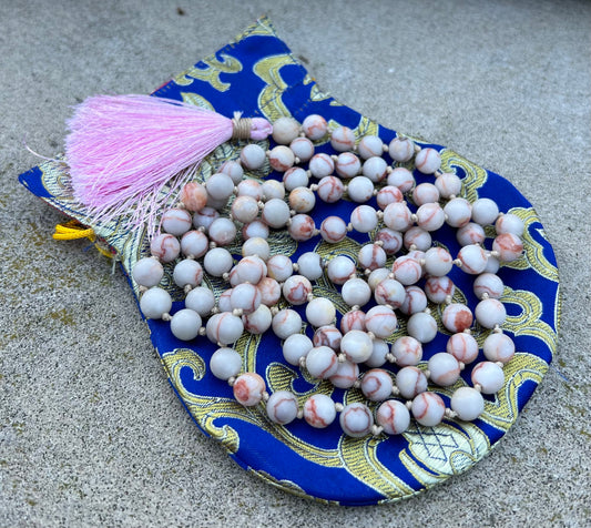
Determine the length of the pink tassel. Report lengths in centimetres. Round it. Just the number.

6

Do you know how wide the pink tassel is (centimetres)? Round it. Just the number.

4

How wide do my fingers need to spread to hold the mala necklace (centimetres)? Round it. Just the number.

9

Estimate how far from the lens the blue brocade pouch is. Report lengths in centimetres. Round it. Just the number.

22

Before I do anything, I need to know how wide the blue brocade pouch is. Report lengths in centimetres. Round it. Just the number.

12

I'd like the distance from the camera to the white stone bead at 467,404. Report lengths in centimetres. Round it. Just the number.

22

